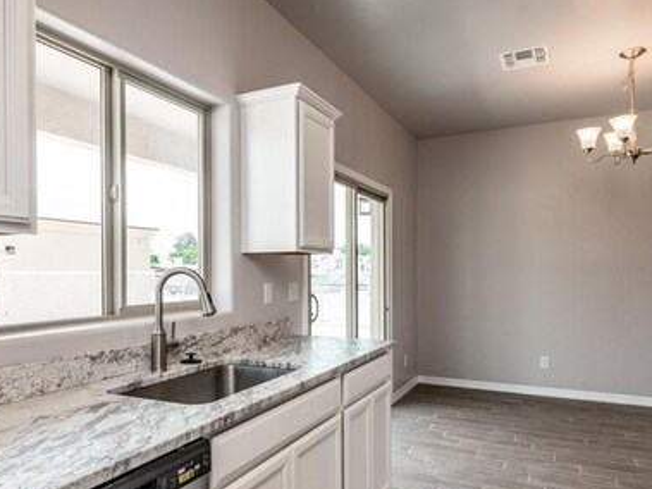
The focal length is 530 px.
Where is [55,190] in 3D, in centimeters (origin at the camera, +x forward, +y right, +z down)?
(183, -96, -19)

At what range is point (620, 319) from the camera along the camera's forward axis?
17.3 ft

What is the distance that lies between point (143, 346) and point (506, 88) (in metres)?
3.70

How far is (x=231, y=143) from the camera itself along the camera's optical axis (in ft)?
8.69

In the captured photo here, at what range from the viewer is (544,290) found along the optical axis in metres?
5.50

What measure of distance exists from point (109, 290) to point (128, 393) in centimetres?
46

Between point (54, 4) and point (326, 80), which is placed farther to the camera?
point (326, 80)

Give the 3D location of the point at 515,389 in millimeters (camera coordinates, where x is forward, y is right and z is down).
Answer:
(5552, 1916, 1497)

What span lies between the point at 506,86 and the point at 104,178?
11.5 feet

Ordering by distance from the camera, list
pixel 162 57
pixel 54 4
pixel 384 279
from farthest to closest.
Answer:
pixel 384 279 > pixel 162 57 > pixel 54 4

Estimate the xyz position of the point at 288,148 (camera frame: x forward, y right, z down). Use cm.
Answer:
(261, -19, -46)

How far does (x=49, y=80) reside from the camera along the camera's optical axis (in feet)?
6.03

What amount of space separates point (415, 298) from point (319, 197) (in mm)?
3424

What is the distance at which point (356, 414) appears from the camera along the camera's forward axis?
2.37 m

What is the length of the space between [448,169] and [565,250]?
1433 mm

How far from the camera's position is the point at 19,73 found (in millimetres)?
1233

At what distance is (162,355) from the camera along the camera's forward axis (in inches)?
77.6

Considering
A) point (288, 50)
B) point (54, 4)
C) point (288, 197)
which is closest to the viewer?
point (54, 4)

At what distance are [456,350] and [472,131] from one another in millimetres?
2317

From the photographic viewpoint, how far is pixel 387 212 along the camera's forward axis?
202 inches

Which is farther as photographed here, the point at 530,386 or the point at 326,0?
the point at 530,386

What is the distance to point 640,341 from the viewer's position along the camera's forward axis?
5197mm

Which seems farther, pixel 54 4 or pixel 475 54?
pixel 475 54
